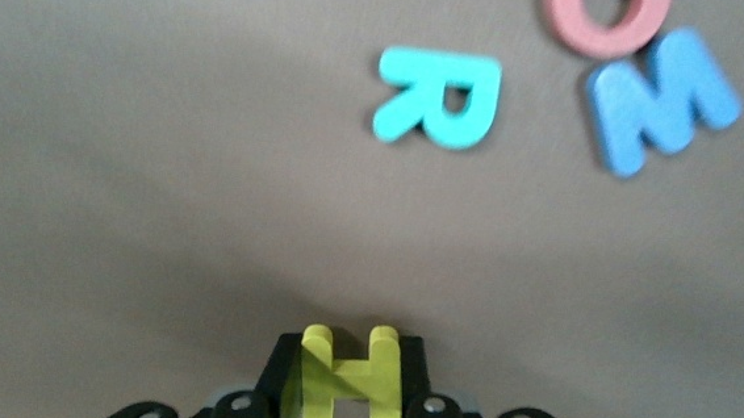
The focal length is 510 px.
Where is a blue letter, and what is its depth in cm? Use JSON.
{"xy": [636, 111], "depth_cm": 14.3}
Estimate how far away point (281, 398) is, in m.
0.127
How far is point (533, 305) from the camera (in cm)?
16.2
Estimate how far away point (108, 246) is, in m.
0.158
